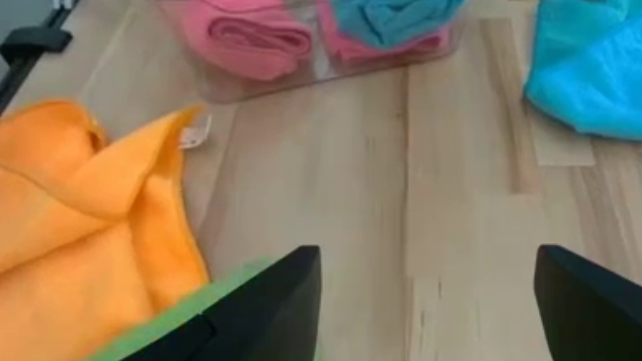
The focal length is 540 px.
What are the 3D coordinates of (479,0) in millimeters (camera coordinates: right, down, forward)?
(152, -173, 500)

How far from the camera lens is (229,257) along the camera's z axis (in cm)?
35.5

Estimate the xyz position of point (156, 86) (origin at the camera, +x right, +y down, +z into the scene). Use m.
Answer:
(-0.137, -0.079, 0.472)

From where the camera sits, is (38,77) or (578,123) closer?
(578,123)

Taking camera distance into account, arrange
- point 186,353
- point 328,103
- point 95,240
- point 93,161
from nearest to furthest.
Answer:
point 186,353 < point 95,240 < point 93,161 < point 328,103

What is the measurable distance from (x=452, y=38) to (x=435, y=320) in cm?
25.3

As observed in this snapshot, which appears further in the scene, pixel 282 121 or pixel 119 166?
pixel 282 121

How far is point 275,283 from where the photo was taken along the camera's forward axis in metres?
0.09

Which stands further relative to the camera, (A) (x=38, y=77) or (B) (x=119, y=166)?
(A) (x=38, y=77)

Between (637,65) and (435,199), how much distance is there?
20.4cm

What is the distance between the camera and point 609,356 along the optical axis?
7.5 cm

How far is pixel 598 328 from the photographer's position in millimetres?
78

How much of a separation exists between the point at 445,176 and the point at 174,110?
225 mm

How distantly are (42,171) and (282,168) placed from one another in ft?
0.53

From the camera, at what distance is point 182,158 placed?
0.41 metres

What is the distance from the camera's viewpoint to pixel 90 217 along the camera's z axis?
350 mm

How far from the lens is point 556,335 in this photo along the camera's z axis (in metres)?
0.09

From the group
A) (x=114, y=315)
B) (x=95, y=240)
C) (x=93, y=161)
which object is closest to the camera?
(x=114, y=315)

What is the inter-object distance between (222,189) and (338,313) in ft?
0.42

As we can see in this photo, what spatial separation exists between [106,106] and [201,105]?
78mm

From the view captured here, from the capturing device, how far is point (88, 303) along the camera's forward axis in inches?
12.84

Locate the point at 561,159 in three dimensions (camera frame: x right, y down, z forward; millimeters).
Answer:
(173, -15, 368)

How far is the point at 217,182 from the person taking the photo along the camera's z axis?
0.40 meters
